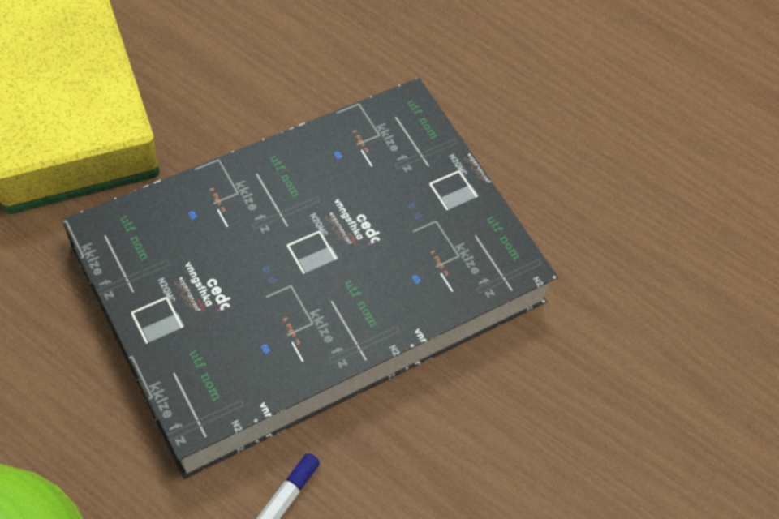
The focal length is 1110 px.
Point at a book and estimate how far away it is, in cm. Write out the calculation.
Location: (304, 271)
Edges: (121, 350), (484, 173)
Size in pixels = √((484 − 121)² + (350 − 173)²) = 404 px
Real size ≈ 17.7 cm
Depth = focal length × real size ÷ size in pixels = 1110 × 17.7 ÷ 404 = 48.6 cm
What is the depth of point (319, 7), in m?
0.57
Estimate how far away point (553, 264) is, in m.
0.51
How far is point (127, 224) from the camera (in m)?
0.47
